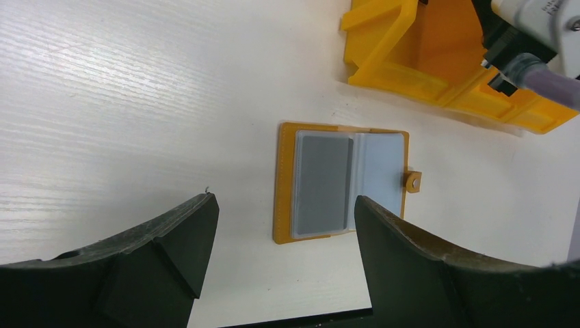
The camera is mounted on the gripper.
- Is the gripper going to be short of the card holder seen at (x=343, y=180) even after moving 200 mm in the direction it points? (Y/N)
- N
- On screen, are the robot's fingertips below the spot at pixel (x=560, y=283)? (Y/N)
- N
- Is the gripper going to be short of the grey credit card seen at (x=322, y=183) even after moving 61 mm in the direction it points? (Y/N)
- Y
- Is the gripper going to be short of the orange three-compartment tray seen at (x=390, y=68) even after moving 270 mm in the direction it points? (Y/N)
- N
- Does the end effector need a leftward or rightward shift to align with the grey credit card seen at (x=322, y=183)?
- right
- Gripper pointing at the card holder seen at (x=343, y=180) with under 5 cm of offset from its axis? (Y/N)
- N
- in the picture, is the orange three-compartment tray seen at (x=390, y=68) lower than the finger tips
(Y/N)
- N
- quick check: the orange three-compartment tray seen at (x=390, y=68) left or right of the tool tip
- right
